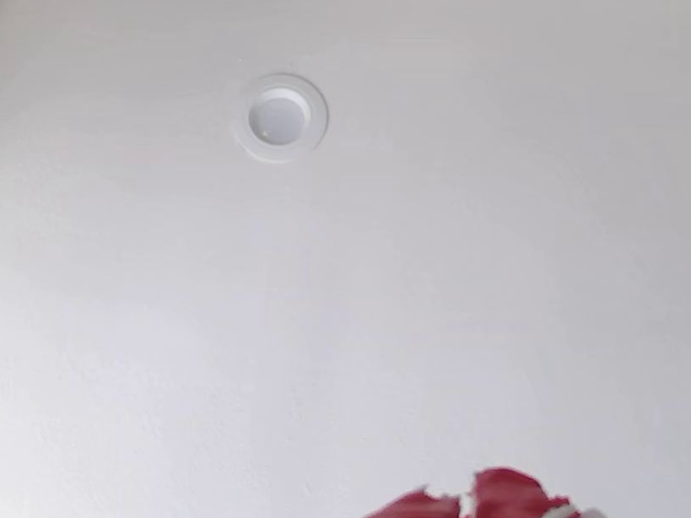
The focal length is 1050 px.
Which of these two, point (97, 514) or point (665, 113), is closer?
point (97, 514)

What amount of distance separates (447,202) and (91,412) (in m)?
0.399

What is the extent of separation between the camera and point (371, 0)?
107.4 cm

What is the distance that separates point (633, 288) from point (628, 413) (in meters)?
0.125

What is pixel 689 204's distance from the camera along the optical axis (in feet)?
3.358

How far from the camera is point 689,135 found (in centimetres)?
104.4

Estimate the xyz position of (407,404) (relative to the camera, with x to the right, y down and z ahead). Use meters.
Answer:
(0.057, 0.135, 0.962)

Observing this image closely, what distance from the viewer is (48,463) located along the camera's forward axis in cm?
93.8

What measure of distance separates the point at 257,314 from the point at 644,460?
1.295 ft

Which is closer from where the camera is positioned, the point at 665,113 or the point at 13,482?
the point at 13,482

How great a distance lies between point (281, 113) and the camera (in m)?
1.037

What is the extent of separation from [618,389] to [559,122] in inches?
10.95

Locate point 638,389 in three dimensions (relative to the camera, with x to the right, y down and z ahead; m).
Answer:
(0.282, 0.125, 0.971)

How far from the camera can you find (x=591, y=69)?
1.060 m

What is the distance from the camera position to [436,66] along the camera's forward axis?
1055 millimetres

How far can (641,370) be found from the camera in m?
0.976

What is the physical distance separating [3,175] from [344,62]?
1.209 feet

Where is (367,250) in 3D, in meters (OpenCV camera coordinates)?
(0.021, -0.009, 1.001)

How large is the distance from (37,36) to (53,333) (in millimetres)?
328

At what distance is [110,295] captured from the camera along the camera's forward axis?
98.3 centimetres
